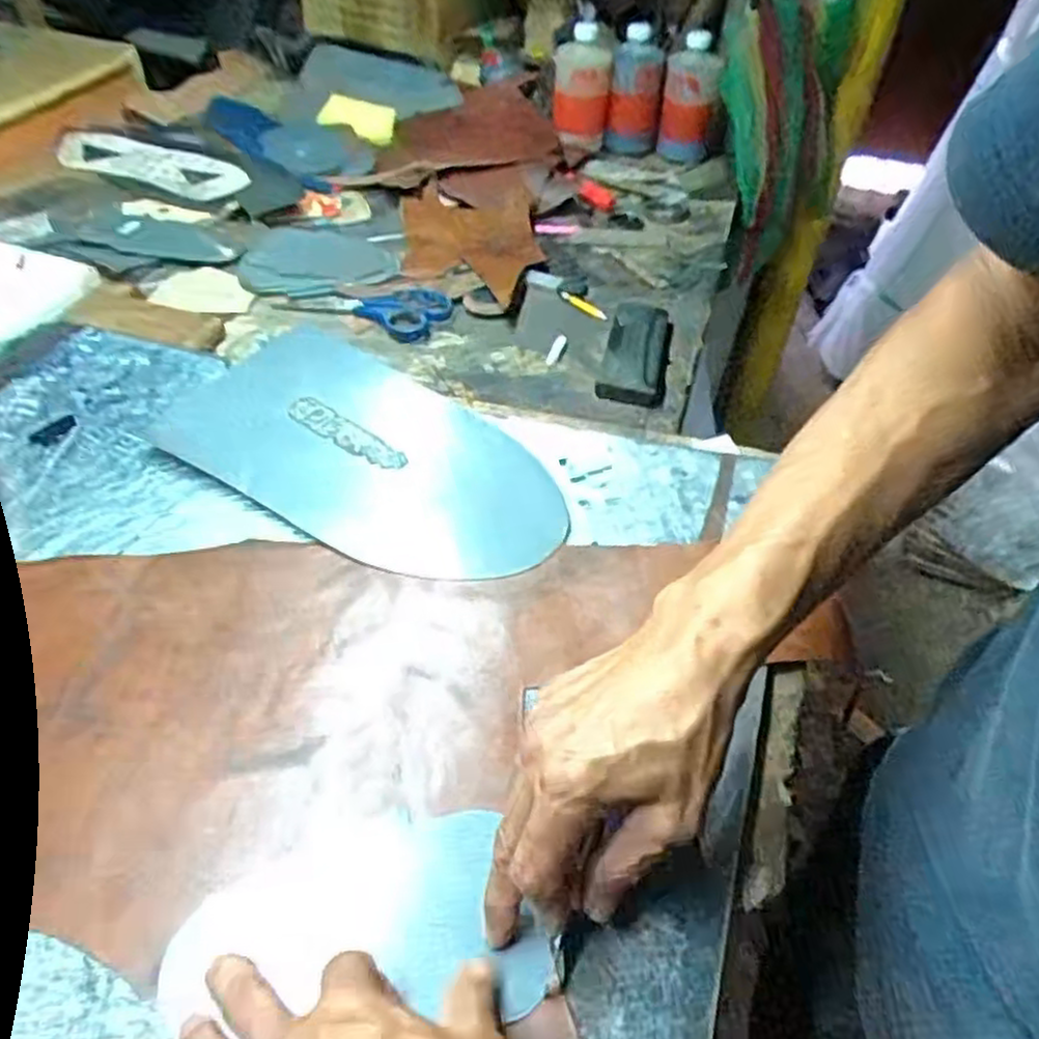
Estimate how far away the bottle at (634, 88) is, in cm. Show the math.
Opposite edges: (643, 21), (628, 155)
Real size ≈ 18.6 cm
Size in the image = √((643 − 628)² + (155 − 21)²) = 135 px
Focal length ≈ 780 px
Depth = focal length × real size / size in the image = 780 × 18.6 / 135 = 107.5 cm
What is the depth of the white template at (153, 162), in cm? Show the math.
Opposite edges: (61, 138), (245, 188)
Real size ≈ 23.2 cm
Size in the image = √((245 − 61)² + (188 − 138)²) = 191 px
Depth = focal length × real size / size in the image = 780 × 23.2 / 191 = 94.7 cm
